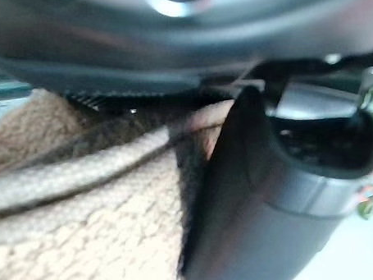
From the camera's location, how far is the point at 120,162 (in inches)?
2.40

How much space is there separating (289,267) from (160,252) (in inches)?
1.39

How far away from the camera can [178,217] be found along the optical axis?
0.235 ft

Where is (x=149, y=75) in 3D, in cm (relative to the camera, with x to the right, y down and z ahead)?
(-0.8, -1.4, 5.7)

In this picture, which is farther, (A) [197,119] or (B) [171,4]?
(A) [197,119]

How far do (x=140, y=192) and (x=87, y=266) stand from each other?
0.075ft

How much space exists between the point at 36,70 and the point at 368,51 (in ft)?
0.221

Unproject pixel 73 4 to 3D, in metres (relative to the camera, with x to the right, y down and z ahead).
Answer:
(-0.019, -0.023, 0.045)

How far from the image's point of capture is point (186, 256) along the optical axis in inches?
2.94

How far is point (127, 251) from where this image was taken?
2.52 inches

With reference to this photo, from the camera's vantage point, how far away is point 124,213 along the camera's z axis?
0.062m

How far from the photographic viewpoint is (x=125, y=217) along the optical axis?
2.44 inches

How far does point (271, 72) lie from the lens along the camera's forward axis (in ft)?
0.191

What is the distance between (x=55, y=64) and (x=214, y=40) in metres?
0.033

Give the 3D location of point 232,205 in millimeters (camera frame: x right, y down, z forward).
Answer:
(11, 16, 61)

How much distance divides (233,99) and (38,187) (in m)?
0.054

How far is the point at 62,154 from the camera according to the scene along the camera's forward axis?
0.057 m

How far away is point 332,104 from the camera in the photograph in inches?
2.19

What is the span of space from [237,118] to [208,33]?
0.022 meters

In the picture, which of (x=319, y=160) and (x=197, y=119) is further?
(x=197, y=119)
